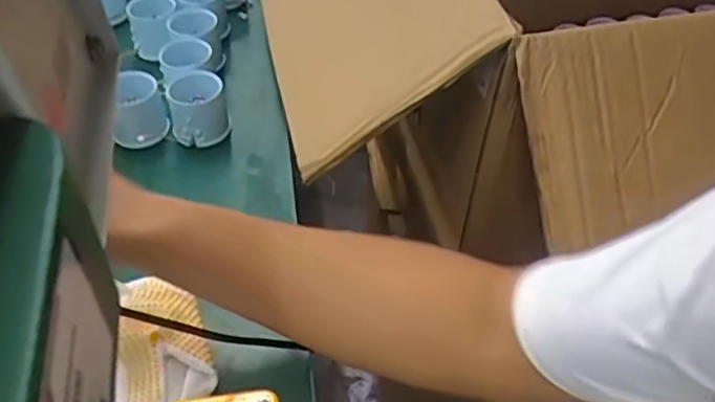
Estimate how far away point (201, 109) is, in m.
0.60
